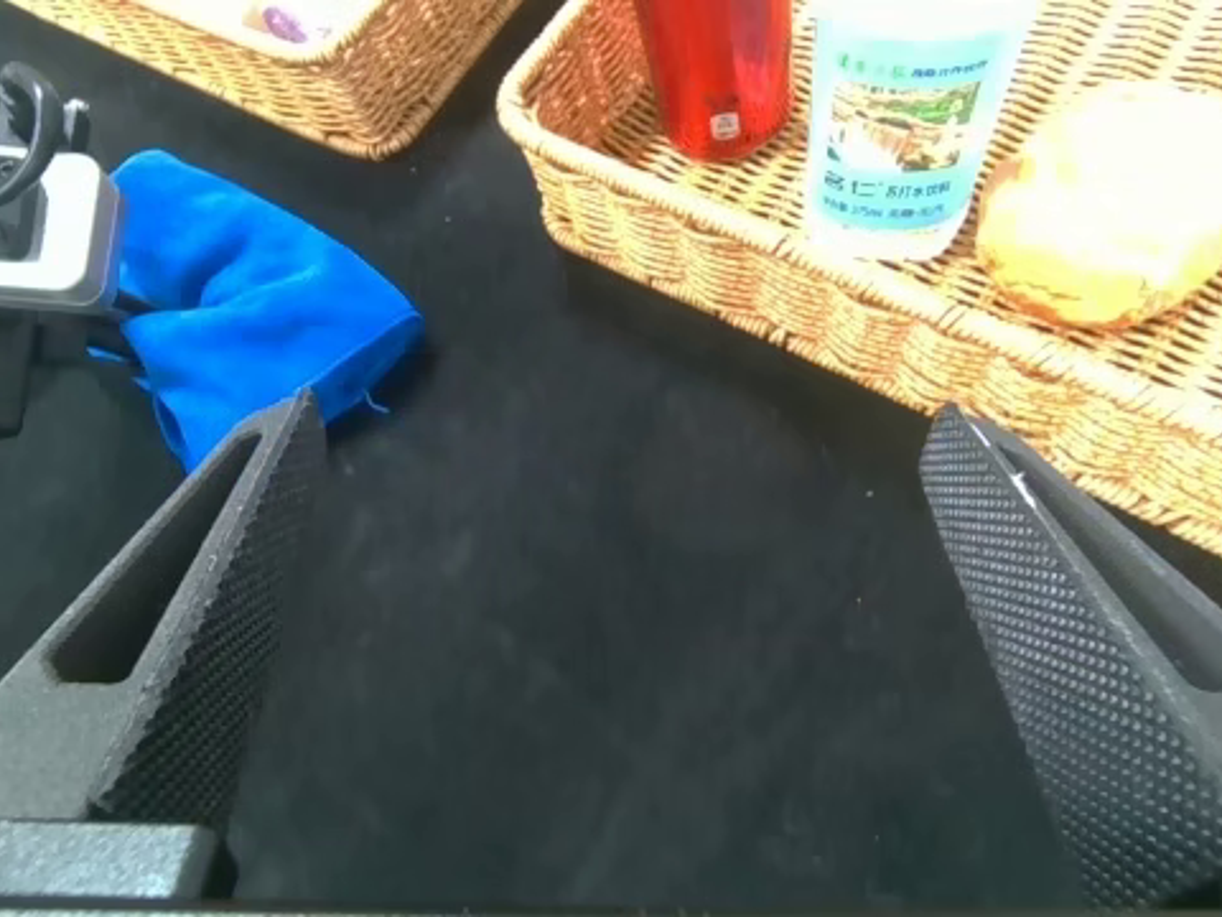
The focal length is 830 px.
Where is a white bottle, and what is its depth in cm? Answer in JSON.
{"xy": [915, 54], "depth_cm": 22.7}
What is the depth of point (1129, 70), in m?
0.328
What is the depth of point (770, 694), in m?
0.276
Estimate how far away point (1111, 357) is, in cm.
28.7
